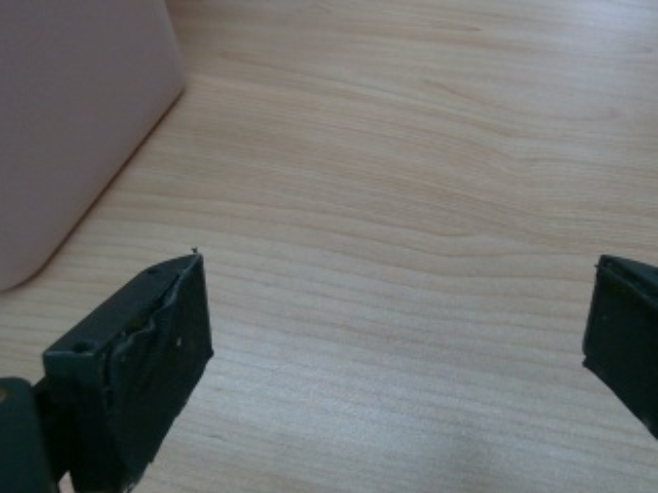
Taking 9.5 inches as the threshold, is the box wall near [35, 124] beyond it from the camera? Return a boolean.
false
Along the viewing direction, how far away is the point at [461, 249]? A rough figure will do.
0.18 meters
